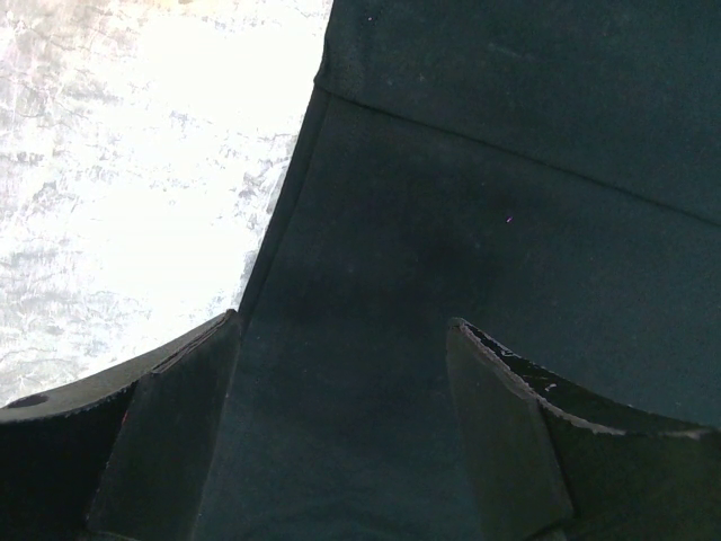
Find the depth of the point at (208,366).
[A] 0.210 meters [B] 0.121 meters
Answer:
B
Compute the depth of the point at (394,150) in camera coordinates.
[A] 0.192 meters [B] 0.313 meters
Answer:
A
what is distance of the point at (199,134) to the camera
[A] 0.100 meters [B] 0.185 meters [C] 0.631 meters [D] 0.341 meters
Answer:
B
